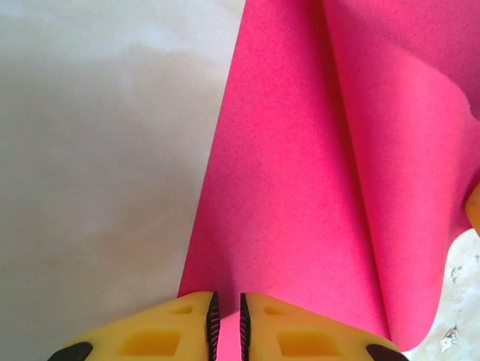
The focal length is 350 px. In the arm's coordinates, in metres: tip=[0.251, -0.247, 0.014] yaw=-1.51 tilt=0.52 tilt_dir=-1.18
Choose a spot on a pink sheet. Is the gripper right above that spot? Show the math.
Pink sheet: pixel (352, 148)
Spot straight below the gripper: (225, 304)
Offset right in the picture ~ 0.038 m
Offset up in the picture ~ 0.041 m
Picture right, in the arm's axes = (cos(yaw), sin(yaw)) = (cos(-1.51), sin(-1.51)) = (0.061, -0.998)
Picture up, in the arm's axes = (-sin(yaw), cos(yaw)) = (0.998, 0.061)
Move = offset right * picture right + offset up * picture up = 0.038 * (0.061, -0.998) + 0.041 * (0.998, 0.061) = (0.043, -0.035) m
New position = tip + move = (0.251, -0.247) + (0.043, -0.035) = (0.294, -0.282) m
Distance to move = sqrt(0.043**2 + (-0.035)**2) = 0.055 m
Lined up (within 0.02 m)? 0.055 >= 0.02, so no
